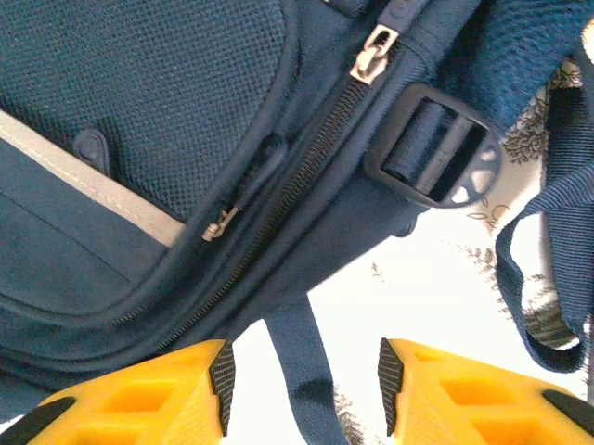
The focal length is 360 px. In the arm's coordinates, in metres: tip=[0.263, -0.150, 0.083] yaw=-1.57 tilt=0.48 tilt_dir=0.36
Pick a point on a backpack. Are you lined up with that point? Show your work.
Backpack: pixel (238, 201)
Spot straight below the gripper: (334, 298)
Offset right in the picture ≈ -0.029 m
Offset up in the picture ≈ 0.042 m
Picture right, in the arm's axes = (cos(yaw), sin(yaw)) = (cos(-1.57), sin(-1.57)) = (0.001, -1.000)
Picture up, in the arm's axes = (-sin(yaw), cos(yaw)) = (1.000, 0.001)
Move = offset right · picture right + offset up · picture up = -0.029 · (0.001, -1.000) + 0.042 · (1.000, 0.001) = (0.042, 0.029) m
Goal = tip + move = (0.263, -0.150) + (0.042, 0.029) = (0.305, -0.121) m
Length of the move = √(0.042² + 0.029²) = 0.051 m
Lined up (within 0.02 m)? 0.051 ≥ 0.02, so no
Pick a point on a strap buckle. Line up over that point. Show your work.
Strap buckle: pixel (433, 152)
Spot straight below the gripper: (334, 298)
Offset right in the picture ≈ 0.037 m
Offset up in the picture ≈ 0.056 m
Picture right, in the arm's axes = (cos(yaw), sin(yaw)) = (cos(-1.57), sin(-1.57)) = (0.001, -1.000)
Picture up, in the arm's axes = (-sin(yaw), cos(yaw)) = (1.000, 0.001)
Move = offset right · picture right + offset up · picture up = 0.037 · (0.001, -1.000) + 0.056 · (1.000, 0.001) = (0.056, -0.037) m
Goal = tip + move = (0.263, -0.150) + (0.056, -0.037) = (0.319, -0.187) m
Length of the move = √(0.056² + (-0.037)²) = 0.067 m
Lined up before moving (within 0.02 m)? 0.067 ≥ 0.02, so no
